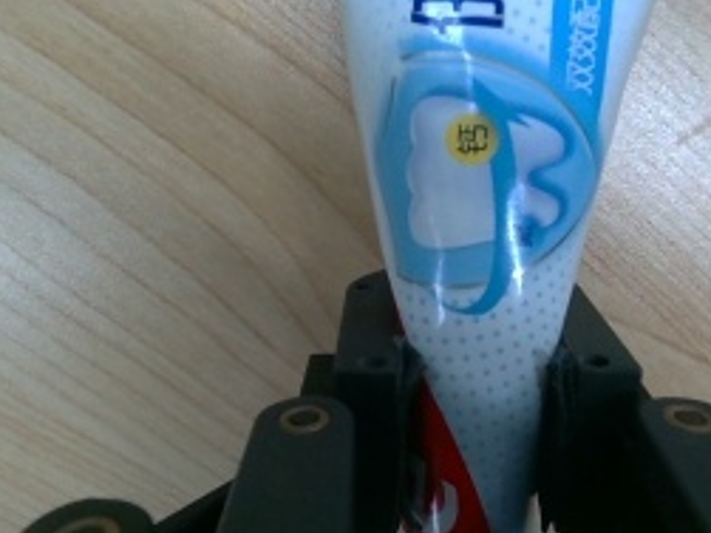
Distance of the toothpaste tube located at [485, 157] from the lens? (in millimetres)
It's 71 mm away.

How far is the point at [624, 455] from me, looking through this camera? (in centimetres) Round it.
About 7 cm.

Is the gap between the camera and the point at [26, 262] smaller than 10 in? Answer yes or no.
yes

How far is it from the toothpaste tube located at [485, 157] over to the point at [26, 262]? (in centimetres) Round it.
Roughly 10 cm in a straight line.

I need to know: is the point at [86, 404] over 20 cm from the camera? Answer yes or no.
no

